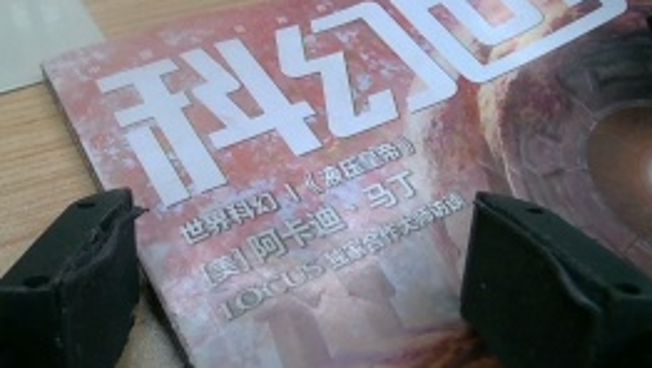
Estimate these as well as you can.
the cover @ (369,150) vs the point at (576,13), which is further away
point at (576,13)
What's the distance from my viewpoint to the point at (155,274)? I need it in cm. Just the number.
10.1
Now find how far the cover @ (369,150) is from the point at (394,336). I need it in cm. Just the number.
4.5
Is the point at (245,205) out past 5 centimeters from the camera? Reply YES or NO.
YES
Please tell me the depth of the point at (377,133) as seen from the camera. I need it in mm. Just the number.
132
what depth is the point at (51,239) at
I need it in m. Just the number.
0.071
